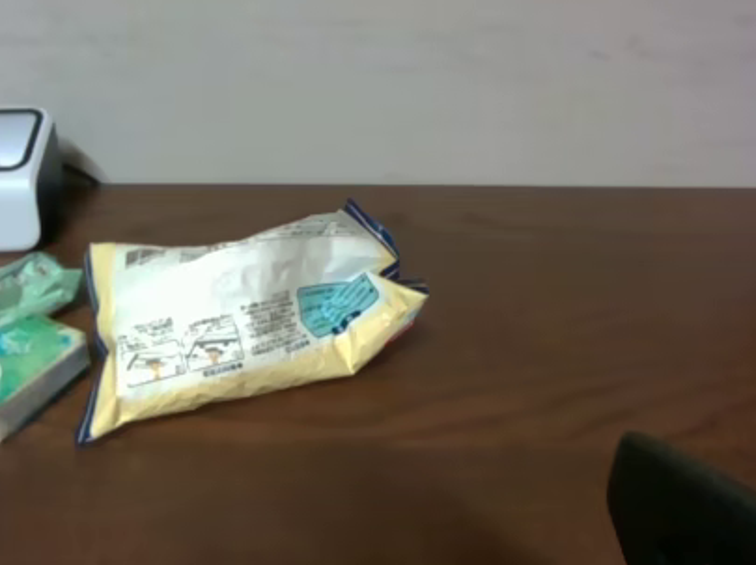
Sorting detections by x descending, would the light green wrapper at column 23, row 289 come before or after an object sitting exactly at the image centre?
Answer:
after
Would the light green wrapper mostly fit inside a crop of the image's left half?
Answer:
yes
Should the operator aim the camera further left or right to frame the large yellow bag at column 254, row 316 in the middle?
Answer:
left
